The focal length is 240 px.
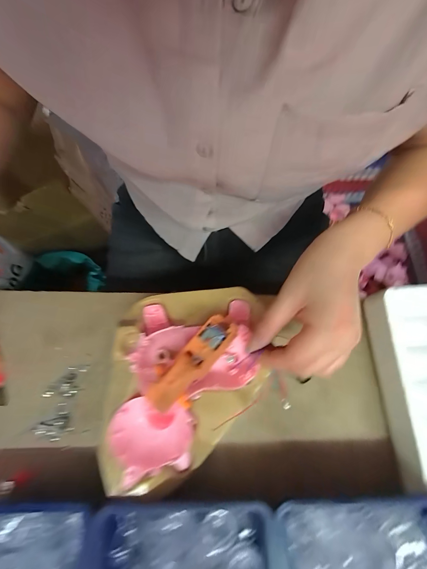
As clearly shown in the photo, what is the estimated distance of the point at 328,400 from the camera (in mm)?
255

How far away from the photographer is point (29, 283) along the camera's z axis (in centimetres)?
63.7

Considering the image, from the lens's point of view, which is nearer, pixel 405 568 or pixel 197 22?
pixel 197 22

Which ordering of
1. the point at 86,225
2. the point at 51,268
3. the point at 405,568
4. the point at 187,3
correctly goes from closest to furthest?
the point at 187,3 < the point at 405,568 < the point at 51,268 < the point at 86,225

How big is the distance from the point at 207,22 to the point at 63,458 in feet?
1.289

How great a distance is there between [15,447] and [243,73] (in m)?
0.403

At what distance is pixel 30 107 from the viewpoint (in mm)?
313

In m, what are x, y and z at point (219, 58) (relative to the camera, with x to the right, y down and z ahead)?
(0.004, -0.146, 0.152)

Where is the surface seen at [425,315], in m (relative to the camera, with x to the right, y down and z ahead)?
(0.286, 0.042, 0.317)

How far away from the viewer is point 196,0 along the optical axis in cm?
14.3

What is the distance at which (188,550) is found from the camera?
185mm

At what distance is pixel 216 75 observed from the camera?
0.156 m

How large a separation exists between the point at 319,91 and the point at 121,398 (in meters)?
0.287

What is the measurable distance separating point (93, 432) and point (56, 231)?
704 millimetres

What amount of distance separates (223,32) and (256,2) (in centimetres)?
2.3

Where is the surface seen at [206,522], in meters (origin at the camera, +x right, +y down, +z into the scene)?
(-0.006, 0.194, 0.192)

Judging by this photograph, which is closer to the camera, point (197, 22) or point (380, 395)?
point (197, 22)

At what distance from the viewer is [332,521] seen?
0.619ft

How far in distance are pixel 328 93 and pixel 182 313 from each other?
21.8 centimetres

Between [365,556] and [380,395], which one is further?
[380,395]

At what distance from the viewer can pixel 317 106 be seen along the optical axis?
15.8cm

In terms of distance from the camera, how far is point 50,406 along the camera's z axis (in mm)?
265

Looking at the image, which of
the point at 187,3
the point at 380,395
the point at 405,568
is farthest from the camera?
the point at 380,395
